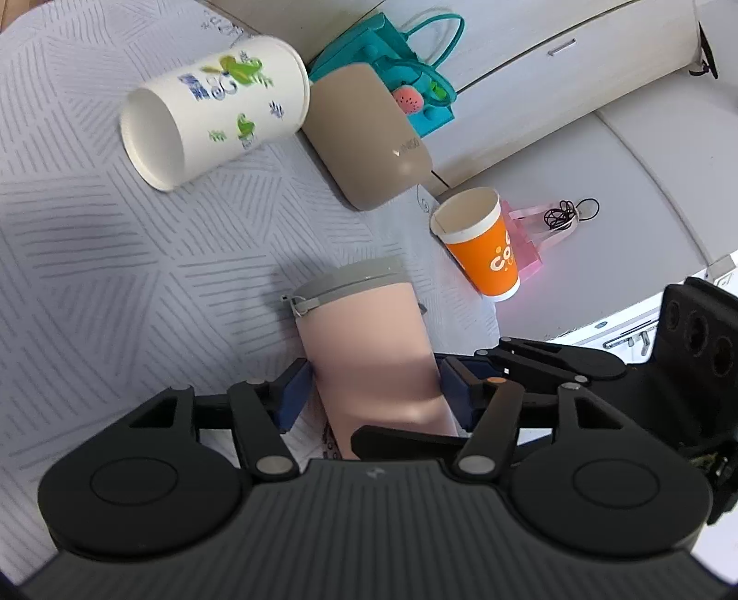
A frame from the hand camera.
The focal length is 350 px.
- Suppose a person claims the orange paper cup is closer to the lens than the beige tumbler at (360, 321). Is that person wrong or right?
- Wrong.
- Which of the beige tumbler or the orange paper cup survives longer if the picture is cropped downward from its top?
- The beige tumbler.
